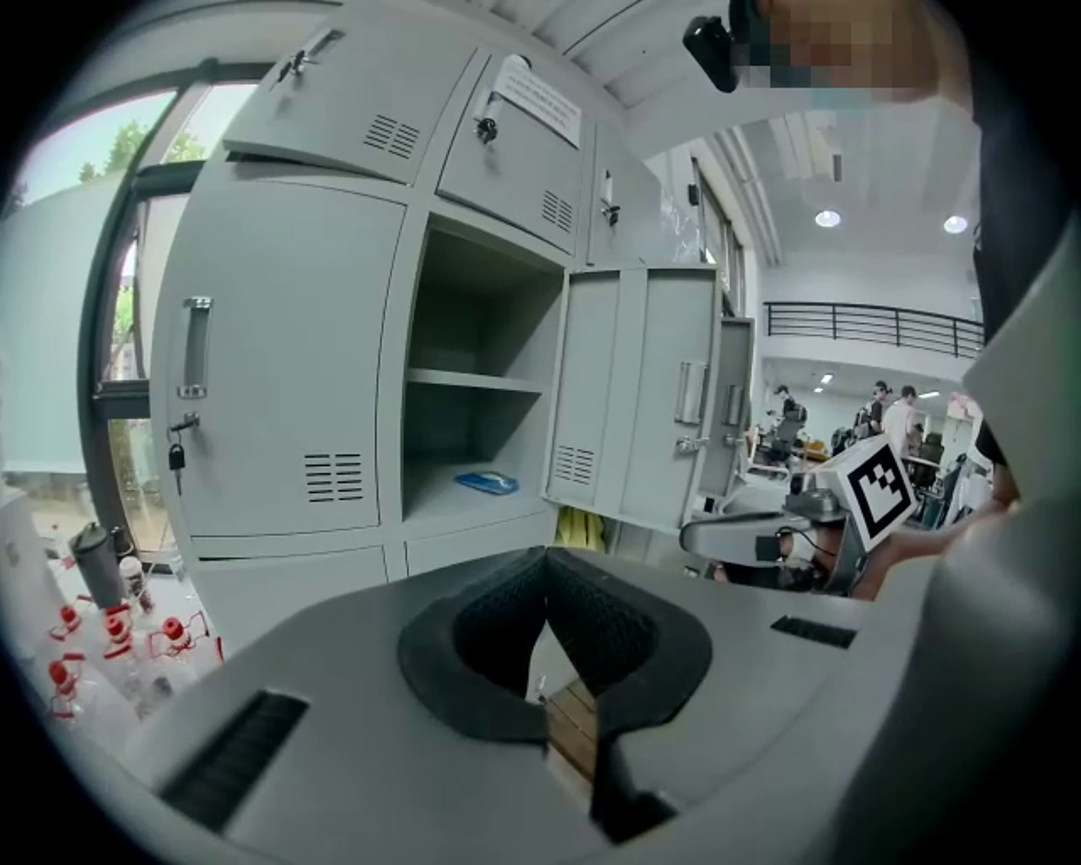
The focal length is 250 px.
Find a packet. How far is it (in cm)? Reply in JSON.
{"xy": [487, 485], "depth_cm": 46.5}
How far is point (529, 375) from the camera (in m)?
0.54
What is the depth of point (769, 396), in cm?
333.1
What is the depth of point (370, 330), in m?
0.26
